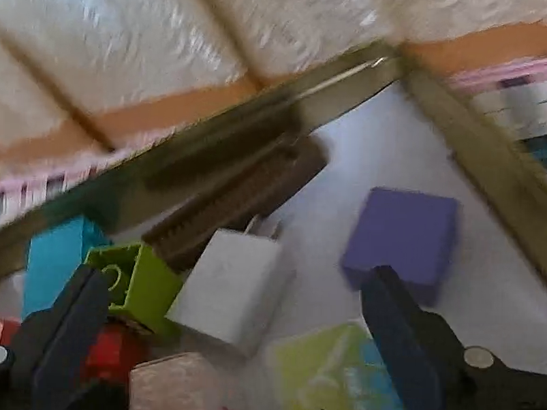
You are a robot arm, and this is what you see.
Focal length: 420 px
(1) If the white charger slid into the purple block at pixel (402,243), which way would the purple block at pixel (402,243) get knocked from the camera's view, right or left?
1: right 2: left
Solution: 1
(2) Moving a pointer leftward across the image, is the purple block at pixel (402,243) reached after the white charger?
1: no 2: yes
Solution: 1
